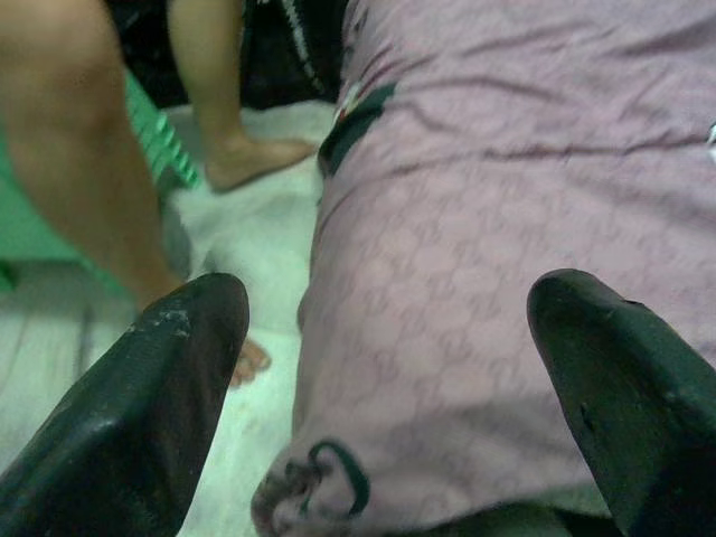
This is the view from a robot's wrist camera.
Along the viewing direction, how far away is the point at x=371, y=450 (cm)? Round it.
20 centimetres.
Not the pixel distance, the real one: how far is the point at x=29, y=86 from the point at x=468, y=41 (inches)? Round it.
14 inches.
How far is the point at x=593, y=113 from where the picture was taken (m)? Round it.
0.29 metres.
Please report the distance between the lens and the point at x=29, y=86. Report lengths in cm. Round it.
37 centimetres.
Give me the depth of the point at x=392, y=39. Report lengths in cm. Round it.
43 centimetres.
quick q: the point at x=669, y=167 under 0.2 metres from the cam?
No.
